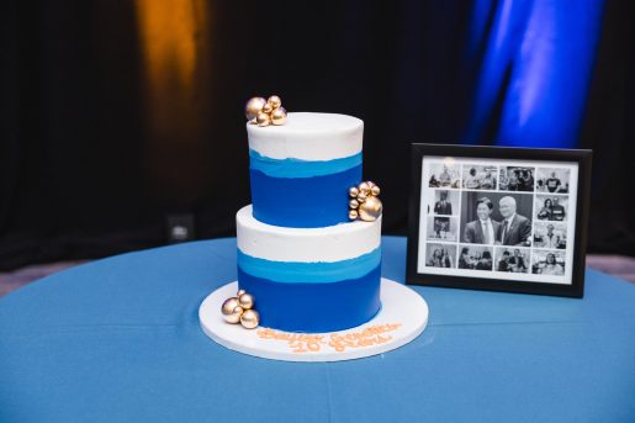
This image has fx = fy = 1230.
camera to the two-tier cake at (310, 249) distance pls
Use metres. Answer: 1.42
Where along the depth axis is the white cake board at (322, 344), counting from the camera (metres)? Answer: 1.40
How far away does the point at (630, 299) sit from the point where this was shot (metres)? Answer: 1.56
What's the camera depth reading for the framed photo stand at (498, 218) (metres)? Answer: 1.58
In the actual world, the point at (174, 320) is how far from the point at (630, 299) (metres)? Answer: 0.58
